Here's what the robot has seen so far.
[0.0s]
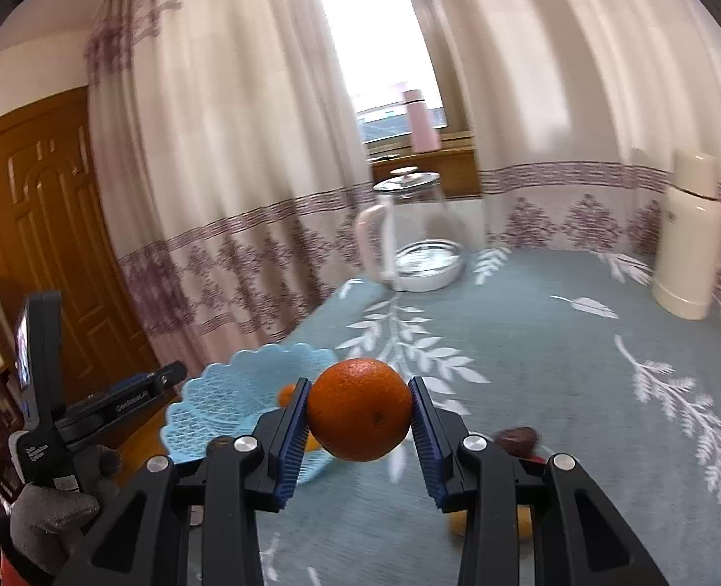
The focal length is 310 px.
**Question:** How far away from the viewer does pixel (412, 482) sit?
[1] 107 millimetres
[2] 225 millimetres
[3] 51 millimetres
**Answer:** [2] 225 millimetres

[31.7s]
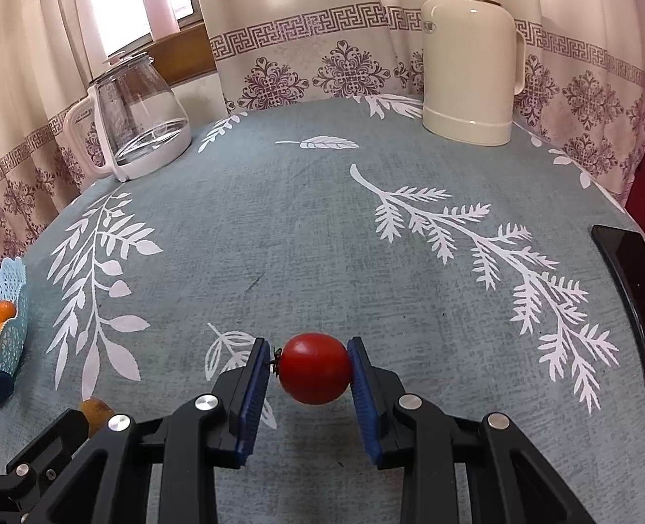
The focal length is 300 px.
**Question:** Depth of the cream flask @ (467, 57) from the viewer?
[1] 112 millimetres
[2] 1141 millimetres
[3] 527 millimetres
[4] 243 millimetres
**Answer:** [4] 243 millimetres

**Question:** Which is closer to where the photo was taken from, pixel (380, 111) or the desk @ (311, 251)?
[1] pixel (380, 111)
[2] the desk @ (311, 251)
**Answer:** [2] the desk @ (311, 251)

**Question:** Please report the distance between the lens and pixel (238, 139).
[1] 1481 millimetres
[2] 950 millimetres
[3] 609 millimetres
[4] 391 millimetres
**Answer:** [4] 391 millimetres

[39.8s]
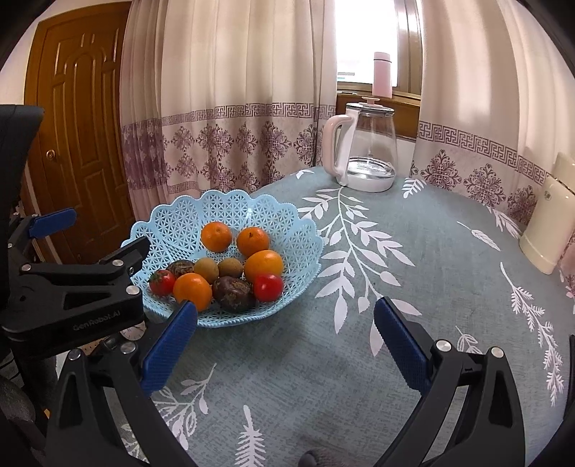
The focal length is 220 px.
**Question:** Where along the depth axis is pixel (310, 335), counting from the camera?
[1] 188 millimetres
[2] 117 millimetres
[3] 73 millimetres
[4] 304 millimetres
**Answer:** [1] 188 millimetres

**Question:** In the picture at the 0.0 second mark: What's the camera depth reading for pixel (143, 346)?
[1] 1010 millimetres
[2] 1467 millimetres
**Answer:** [2] 1467 millimetres

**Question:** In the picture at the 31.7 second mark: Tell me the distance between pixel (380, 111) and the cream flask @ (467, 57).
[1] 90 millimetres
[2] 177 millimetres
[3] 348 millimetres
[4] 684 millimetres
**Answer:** [2] 177 millimetres

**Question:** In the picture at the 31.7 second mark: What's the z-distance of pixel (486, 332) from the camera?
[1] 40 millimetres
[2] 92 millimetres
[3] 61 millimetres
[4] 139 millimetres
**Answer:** [4] 139 millimetres

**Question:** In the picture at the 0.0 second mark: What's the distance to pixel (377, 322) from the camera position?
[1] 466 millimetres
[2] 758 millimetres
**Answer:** [1] 466 millimetres

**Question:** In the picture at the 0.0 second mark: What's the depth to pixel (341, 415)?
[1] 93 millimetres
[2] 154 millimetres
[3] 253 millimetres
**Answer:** [1] 93 millimetres

